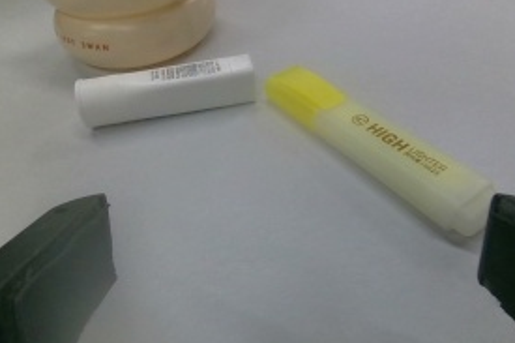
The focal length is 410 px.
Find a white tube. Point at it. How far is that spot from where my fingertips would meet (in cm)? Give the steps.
Where the fingertips would meet: at (290, 206), depth ≈ 11.2 cm
White tube: at (165, 87), depth ≈ 19.7 cm
Ahead = object depth - fingertip depth = 19.7 - 11.2 = 8.5 cm
Right of the fingertips ≈ -5.3 cm
Down from the fingertips ≈ -5.3 cm
Total distance = √(ahead² + right² + down²) = √(8.5² + (-5.3)² + (-5.3)²) = 11.3 cm
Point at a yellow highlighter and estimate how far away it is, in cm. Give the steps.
Location: (381, 147)
Opposite edges: (364, 170), (392, 125)
Size in the image = √((392 - 364)² + (170 - 125)²) = 53 px
Actual size ≈ 2.2 cm
Distance = focal length × actual size / size in the image = 410 × 2.2 / 53 = 17.0 cm
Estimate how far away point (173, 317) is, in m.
0.134
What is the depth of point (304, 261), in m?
0.144
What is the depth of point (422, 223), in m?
0.151
